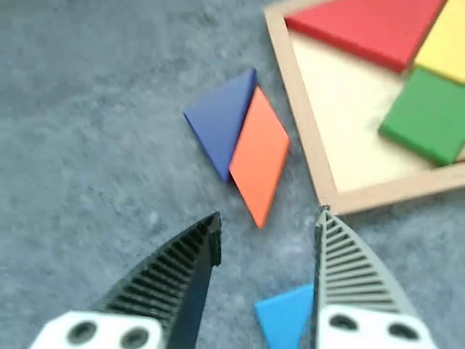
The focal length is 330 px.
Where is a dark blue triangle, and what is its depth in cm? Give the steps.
Position in the image: (215, 119)
Endpoints: (185, 109), (241, 125)
Size in pixels = √((241 - 185)² + (125 - 109)²) = 58 px
Actual size ≈ 3.2 cm
Distance from the camera = focal length × actual size / size in pixels = 330 × 3.2 / 58 = 18.2 cm
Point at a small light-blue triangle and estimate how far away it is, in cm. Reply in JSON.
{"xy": [283, 314], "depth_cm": 14.9}
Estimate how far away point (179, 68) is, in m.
0.20
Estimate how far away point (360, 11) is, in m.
0.17
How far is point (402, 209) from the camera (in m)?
0.15
